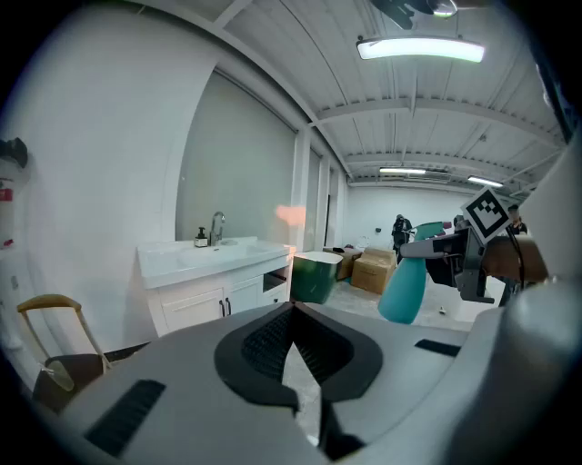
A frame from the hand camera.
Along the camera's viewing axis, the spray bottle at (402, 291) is 0.2 m out.
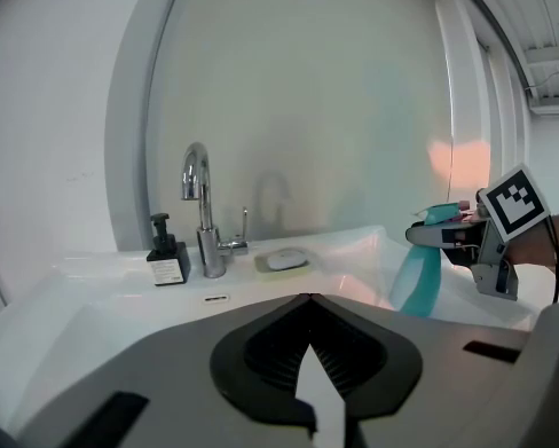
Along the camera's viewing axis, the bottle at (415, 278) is 0.2 m out.
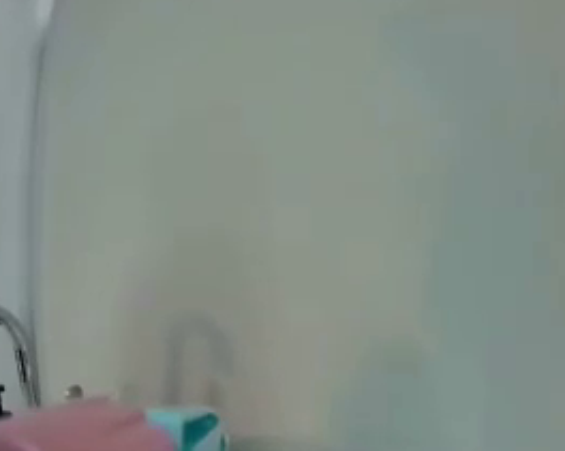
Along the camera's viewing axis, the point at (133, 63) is 0.7 m out.
